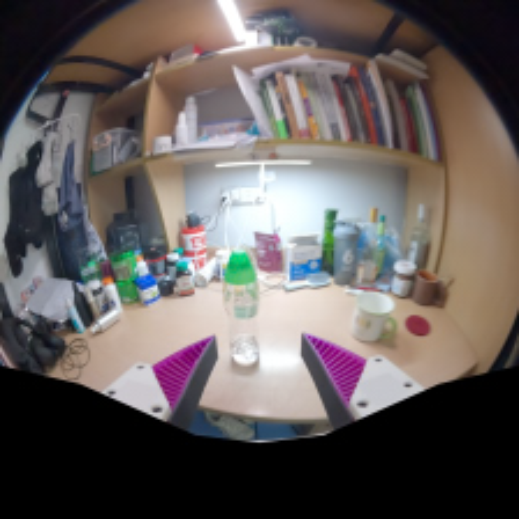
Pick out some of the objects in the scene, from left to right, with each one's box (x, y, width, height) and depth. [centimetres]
1. white mug: [153, 134, 18, 21], 49.2 cm
2. clear bottle with green cap: [222, 248, 38, 118], 31.9 cm
3. book: [264, 79, 23, 60], 47.7 cm
4. book: [276, 72, 23, 67], 41.7 cm
5. book: [285, 74, 25, 65], 45.0 cm
6. book: [297, 76, 23, 63], 46.3 cm
7. book: [301, 72, 30, 67], 47.3 cm
8. book: [313, 72, 28, 69], 41.8 cm
9. gray water bottle: [334, 220, 25, 65], 59.8 cm
10. white mug: [352, 292, 44, 49], 37.3 cm
11. red round coaster: [405, 315, 26, 21], 40.8 cm

